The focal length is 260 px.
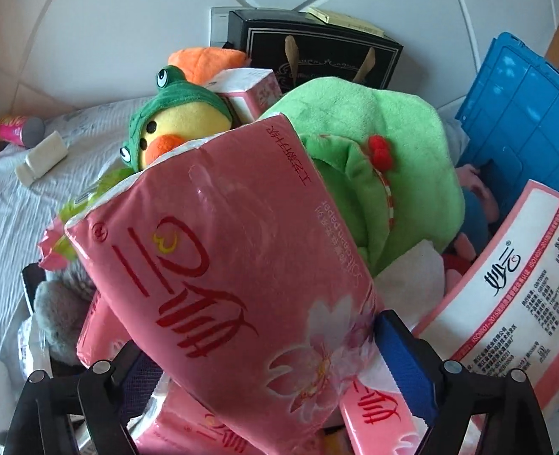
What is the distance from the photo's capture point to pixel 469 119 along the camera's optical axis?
0.325m

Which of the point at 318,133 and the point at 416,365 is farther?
the point at 318,133

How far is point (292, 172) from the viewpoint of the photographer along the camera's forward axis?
82 millimetres

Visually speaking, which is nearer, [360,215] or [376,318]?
[376,318]

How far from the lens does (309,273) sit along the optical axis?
8.1cm

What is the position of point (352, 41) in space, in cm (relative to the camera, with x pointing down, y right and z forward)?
(-28.4, 11.1, 31.5)

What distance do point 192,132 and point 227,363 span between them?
203 millimetres

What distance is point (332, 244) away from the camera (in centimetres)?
8.8

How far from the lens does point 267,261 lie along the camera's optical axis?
7.3 centimetres

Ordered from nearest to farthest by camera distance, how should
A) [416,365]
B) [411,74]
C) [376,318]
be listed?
[416,365]
[376,318]
[411,74]

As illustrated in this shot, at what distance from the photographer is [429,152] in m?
0.139

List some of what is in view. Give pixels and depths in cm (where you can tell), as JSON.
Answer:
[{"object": "pink tissue pack", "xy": [223, 262], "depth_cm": 6.6}, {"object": "frog-hooded duck plush", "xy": [172, 126], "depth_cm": 21.0}, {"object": "green plush", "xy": [367, 147], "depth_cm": 14.6}, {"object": "pink can", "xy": [17, 128]}, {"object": "white bottle", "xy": [43, 157]}]

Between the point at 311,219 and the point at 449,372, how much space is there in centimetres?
7.0

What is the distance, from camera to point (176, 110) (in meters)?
0.210

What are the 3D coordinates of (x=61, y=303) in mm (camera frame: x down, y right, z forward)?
(58, -171, 144)

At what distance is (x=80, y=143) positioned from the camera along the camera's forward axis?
1.149 ft

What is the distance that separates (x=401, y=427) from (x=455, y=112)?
0.764 m

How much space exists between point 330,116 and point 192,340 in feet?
0.502
